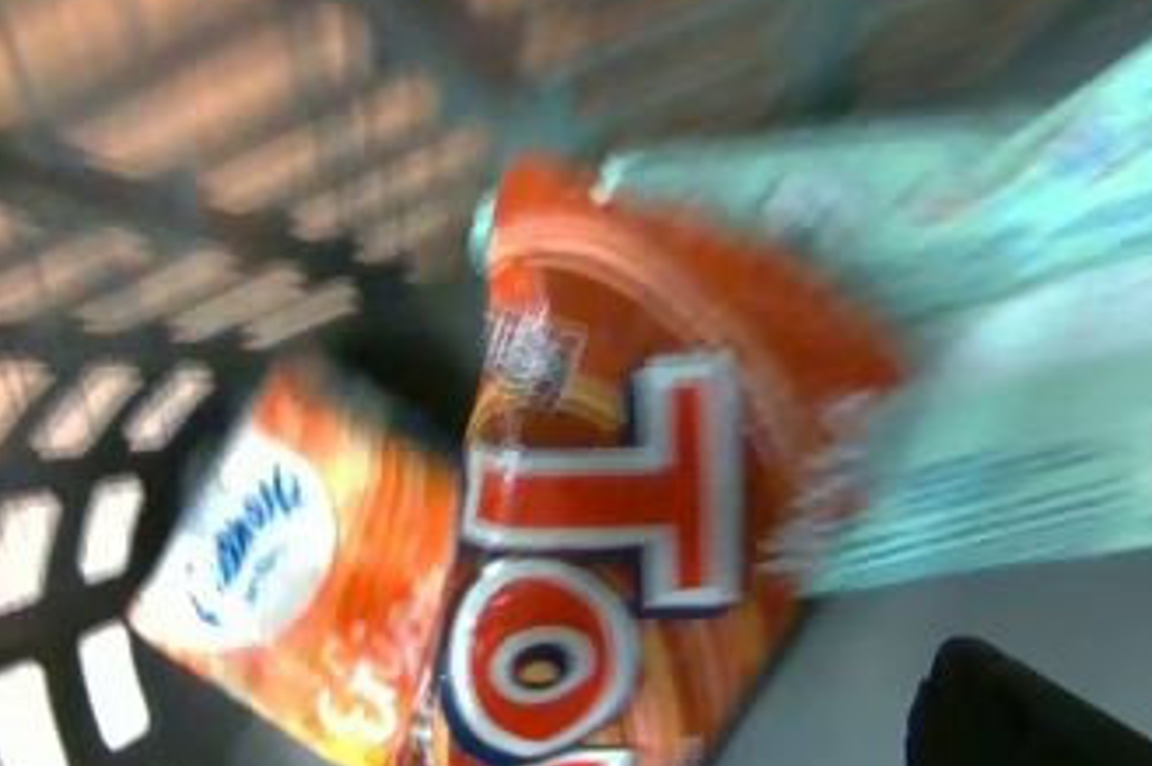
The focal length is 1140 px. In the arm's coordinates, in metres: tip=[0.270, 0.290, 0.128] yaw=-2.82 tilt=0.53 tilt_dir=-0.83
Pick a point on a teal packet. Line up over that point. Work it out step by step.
Teal packet: pixel (1094, 243)
Going straight down, the gripper lands at: (503, 590)
Offset right in the image ≈ 0.073 m
Offset up in the image ≈ 0.044 m
Image right, in the arm's axes = (cos(yaw), sin(yaw)) = (cos(-2.82), sin(-2.82)) = (-0.949, -0.316)
Image up, in the arm's axes = (-sin(yaw), cos(yaw)) = (0.316, -0.949)
Move = offset right × image right + offset up × image up = 0.073 × (-0.949, -0.316) + 0.044 × (0.316, -0.949) = (-0.055, -0.065) m
Target = tip + move = (0.270, 0.290) + (-0.055, -0.065) = (0.215, 0.225) m
Distance to move = √((-0.055)² + (-0.065)²) = 0.085 m
Lined up before the move (within 0.02 m)? 0.085 ≥ 0.02, so no
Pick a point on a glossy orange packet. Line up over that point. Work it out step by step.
Glossy orange packet: pixel (292, 596)
Going straight down, the gripper lands at: (503, 590)
Offset right in the image ≈ -0.042 m
Offset up in the image ≈ -0.011 m
Image right, in the arm's axes = (cos(yaw), sin(yaw)) = (cos(-2.82), sin(-2.82)) = (-0.949, -0.316)
Image up, in the arm's axes = (-sin(yaw), cos(yaw)) = (0.316, -0.949)
Move = offset right × image right + offset up × image up = -0.042 × (-0.949, -0.316) + (-0.011) × (0.316, -0.949) = (0.036, 0.024) m
Target = tip + move = (0.270, 0.290) + (0.036, 0.024) = (0.306, 0.314) m
Distance to move = √(0.036² + 0.024²) = 0.043 m
Lined up before the move (within 0.02 m)? 0.043 ≥ 0.02, so no
